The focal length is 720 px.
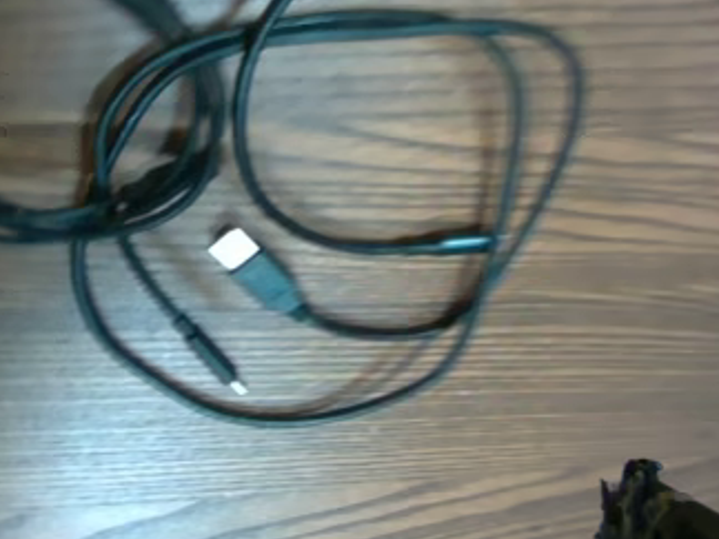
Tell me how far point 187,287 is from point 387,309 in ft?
0.27

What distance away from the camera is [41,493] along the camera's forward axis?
0.28m

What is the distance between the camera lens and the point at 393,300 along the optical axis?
0.971ft

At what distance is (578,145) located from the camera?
0.972 feet

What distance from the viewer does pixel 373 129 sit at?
0.27 m

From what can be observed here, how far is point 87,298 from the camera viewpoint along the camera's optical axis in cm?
25.2

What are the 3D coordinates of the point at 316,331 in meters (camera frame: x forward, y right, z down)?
(0.290, -0.018, 0.025)

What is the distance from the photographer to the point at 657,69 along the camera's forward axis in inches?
11.62

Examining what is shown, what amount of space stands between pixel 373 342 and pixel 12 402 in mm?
144

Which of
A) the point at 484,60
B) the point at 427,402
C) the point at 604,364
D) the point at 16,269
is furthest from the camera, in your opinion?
the point at 604,364

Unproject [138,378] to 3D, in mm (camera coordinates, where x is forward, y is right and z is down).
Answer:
(273, -86, 42)

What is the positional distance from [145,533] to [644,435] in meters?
0.24

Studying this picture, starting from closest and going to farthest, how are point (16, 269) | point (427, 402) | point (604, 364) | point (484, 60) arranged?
1. point (16, 269)
2. point (484, 60)
3. point (427, 402)
4. point (604, 364)

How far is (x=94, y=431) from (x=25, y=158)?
11.2 cm

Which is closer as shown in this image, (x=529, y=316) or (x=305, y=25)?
(x=305, y=25)

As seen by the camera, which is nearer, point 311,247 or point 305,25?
point 305,25

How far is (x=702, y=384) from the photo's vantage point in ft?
1.21

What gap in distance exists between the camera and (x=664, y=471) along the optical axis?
1.259 feet

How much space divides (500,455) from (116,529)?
17.5 cm

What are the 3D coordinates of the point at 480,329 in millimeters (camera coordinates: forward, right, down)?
(315, 50, 25)

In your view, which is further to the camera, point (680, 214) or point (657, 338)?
point (657, 338)

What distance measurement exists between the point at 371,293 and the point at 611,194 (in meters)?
0.11

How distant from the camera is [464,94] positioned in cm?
27.2
